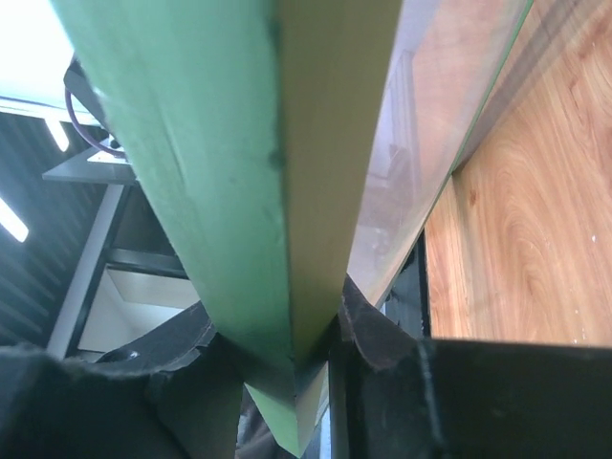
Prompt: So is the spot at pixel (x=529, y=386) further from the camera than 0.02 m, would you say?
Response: Yes.

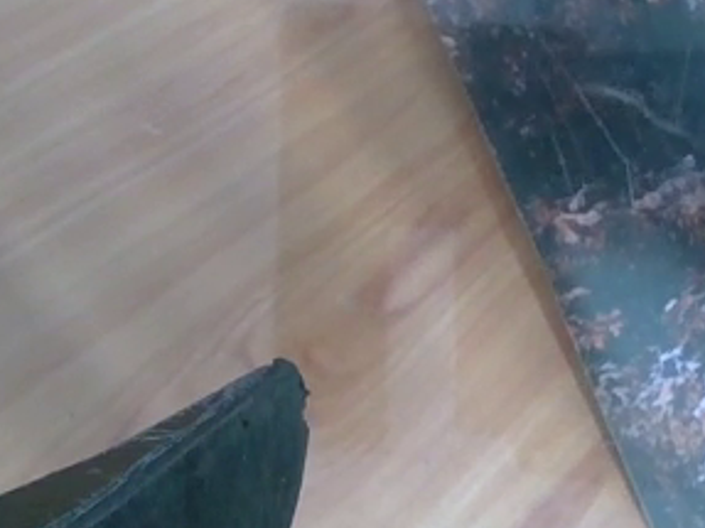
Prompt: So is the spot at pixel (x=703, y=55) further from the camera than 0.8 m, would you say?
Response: No.

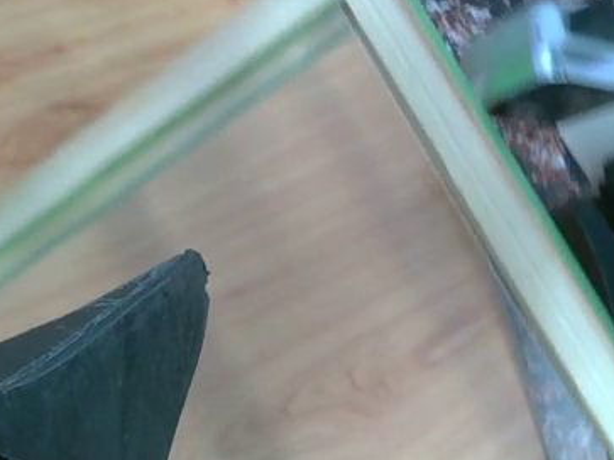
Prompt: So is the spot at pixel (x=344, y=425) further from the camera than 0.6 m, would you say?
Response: No.

